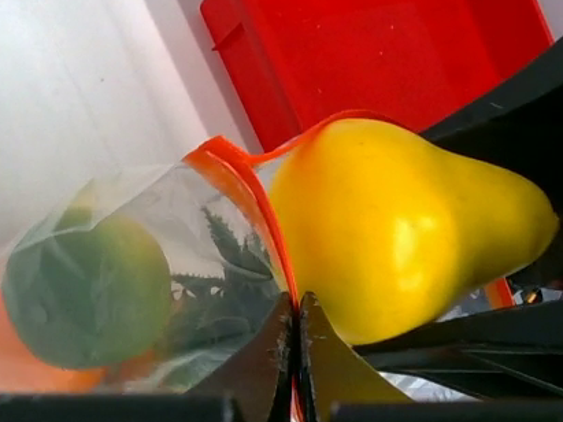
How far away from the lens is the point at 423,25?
0.621 metres

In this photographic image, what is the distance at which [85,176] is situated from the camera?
14.54 inches

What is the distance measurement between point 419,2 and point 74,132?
1.440 feet

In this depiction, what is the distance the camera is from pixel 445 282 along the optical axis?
148 millimetres

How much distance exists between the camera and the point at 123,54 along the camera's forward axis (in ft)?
1.338

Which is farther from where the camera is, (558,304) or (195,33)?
(195,33)

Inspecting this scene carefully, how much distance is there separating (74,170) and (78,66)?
0.253ft

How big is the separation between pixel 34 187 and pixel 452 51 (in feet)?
1.644

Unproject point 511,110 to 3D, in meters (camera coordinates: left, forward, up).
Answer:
(-0.076, 0.175, 0.033)

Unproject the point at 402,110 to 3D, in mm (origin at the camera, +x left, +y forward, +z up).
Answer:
(-127, 567, 107)

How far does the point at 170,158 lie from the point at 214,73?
0.293 feet

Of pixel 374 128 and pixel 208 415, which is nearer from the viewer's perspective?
pixel 208 415

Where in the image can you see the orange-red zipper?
[254,184]

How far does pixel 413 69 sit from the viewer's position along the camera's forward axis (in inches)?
23.32

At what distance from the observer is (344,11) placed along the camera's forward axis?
1.806ft

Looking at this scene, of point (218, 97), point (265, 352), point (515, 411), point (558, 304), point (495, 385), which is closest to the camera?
point (515, 411)

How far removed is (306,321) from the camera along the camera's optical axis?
0.121m

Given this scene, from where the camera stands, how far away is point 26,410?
0.115ft

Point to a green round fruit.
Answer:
(89, 293)
